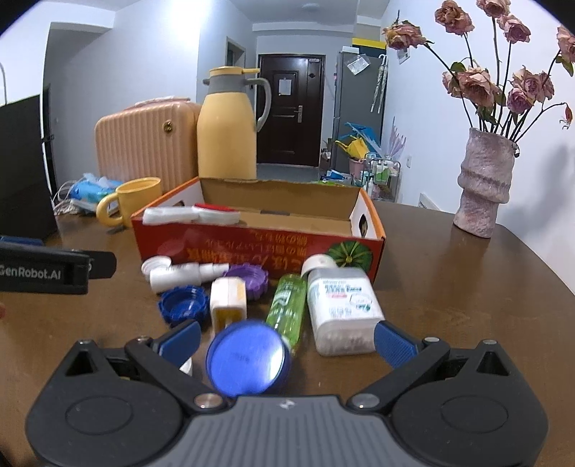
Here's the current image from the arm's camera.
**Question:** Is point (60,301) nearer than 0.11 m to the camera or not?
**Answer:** no

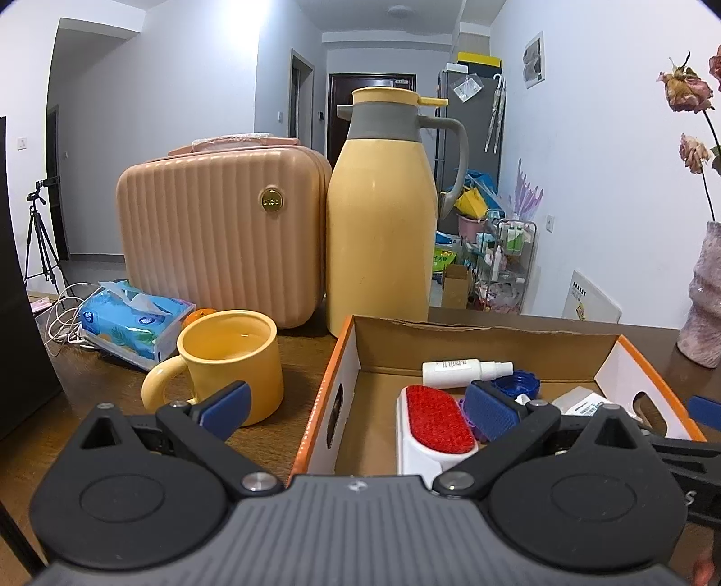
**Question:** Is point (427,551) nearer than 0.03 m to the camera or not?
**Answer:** no

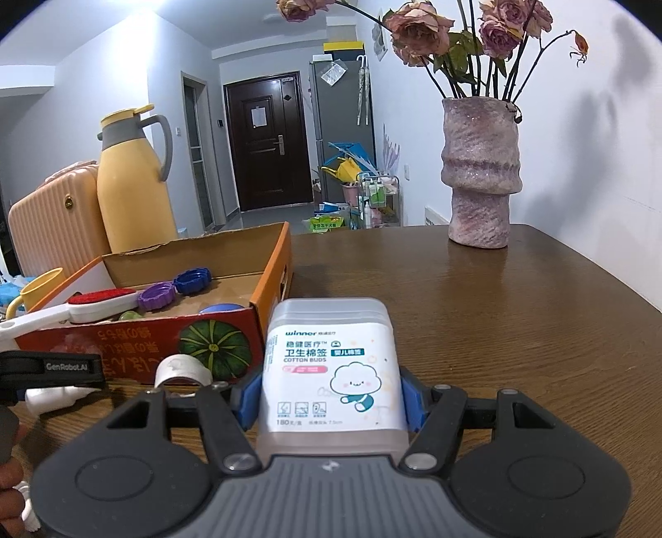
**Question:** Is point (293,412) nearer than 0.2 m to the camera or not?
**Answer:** yes

